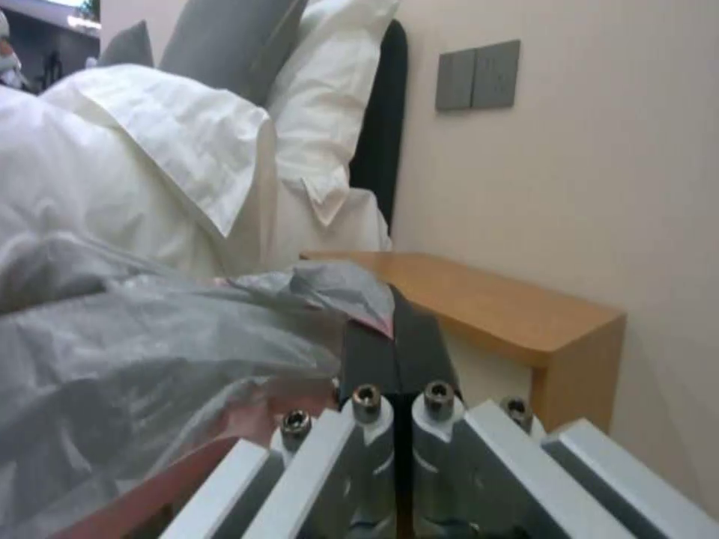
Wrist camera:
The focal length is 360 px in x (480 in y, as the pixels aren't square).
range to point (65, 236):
16 inches
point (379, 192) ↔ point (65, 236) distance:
24 inches
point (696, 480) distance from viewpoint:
20 inches
